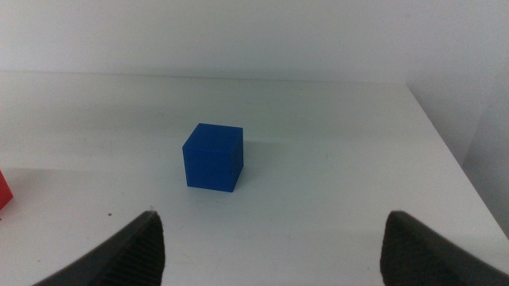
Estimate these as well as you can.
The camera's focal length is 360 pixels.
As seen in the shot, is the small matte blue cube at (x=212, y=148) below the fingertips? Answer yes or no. no
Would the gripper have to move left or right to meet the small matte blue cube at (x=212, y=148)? left
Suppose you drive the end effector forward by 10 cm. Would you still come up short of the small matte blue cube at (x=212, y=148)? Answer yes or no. yes
